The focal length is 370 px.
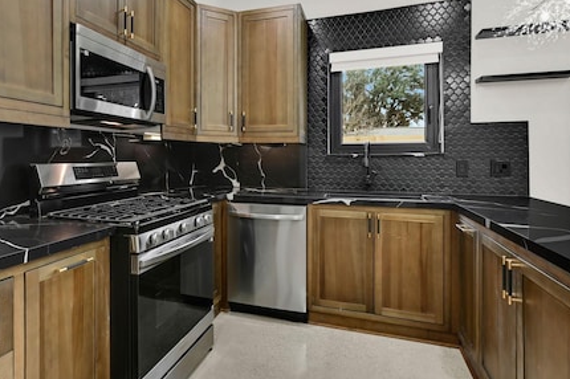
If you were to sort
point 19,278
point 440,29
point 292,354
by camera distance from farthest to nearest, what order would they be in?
point 440,29 > point 292,354 > point 19,278

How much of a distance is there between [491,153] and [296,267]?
1.75 meters

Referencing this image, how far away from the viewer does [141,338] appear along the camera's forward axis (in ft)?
5.29

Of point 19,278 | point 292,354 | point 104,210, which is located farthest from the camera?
point 292,354

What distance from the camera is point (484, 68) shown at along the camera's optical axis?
2988 mm

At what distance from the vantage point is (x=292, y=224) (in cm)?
278

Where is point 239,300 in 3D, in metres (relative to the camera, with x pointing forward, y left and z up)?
(2.93, 0.38, -0.86)

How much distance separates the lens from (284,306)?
2864 millimetres

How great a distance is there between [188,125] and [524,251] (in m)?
2.13

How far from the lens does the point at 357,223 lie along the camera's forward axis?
8.92ft

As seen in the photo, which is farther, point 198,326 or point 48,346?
point 198,326

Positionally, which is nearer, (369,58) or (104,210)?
(104,210)

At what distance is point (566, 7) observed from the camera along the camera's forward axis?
2.69 meters

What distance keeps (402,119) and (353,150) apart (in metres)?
0.47

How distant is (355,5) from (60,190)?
2.78m

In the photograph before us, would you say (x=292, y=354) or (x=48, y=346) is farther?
(x=292, y=354)

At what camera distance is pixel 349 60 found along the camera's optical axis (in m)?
3.21

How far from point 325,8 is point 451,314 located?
2625mm

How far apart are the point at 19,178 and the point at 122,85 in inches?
27.9

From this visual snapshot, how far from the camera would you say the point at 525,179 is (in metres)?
3.02

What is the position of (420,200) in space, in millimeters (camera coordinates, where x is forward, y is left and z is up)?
(2652, -904, -65)

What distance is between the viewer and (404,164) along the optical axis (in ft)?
10.5

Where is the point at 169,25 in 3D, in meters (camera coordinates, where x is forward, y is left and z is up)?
(2.42, 0.82, 1.15)
